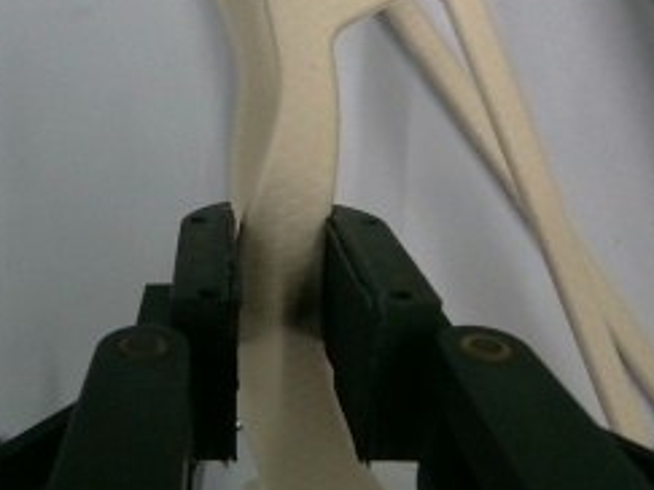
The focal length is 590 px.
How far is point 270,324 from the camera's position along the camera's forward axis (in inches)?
3.49

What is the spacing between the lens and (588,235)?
14.4cm

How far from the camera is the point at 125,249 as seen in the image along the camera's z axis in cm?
12.7

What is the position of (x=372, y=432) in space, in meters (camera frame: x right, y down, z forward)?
(0.005, 0.023, 0.074)

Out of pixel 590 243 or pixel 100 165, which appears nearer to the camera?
pixel 100 165

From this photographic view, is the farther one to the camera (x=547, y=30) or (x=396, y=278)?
(x=547, y=30)

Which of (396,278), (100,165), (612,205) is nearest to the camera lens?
(396,278)

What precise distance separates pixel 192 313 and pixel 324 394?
3.2cm

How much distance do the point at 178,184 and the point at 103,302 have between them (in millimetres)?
33

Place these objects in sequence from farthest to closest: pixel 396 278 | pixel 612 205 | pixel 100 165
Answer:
1. pixel 612 205
2. pixel 100 165
3. pixel 396 278

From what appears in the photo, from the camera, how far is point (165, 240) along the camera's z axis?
0.128 meters

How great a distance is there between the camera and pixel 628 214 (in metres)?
0.145

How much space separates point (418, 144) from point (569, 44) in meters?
0.038

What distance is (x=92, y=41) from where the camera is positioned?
0.382 feet

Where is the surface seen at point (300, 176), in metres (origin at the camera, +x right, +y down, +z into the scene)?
(-0.004, -0.010, 0.086)

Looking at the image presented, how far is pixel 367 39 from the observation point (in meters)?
0.126

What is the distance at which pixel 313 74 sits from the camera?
0.271 feet

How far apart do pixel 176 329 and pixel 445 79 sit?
87 millimetres

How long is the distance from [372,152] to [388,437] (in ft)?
0.237

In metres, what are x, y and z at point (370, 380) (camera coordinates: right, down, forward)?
(0.005, 0.016, 0.072)

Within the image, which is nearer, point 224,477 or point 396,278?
point 396,278

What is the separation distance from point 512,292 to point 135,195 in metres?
0.089

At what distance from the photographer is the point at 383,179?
0.134 meters
